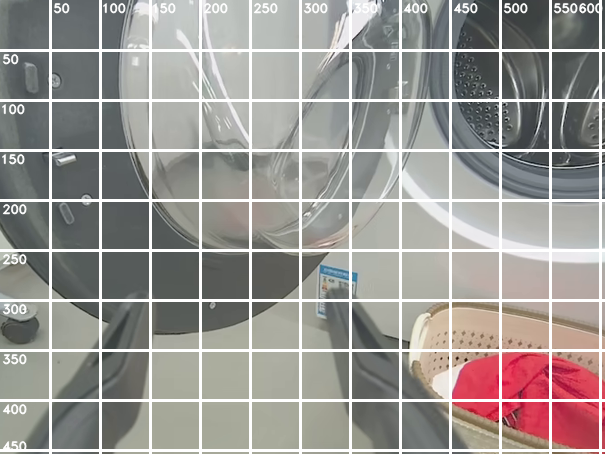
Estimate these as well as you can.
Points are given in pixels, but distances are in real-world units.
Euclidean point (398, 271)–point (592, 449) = 31.4 centimeters
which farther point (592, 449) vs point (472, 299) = Point (472, 299)
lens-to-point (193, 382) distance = 60.3 centimeters
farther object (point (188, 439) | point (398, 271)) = Point (398, 271)
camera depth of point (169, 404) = 56.3 centimeters
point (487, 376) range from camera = 50.4 centimeters
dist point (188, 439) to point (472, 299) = 42.8 centimeters
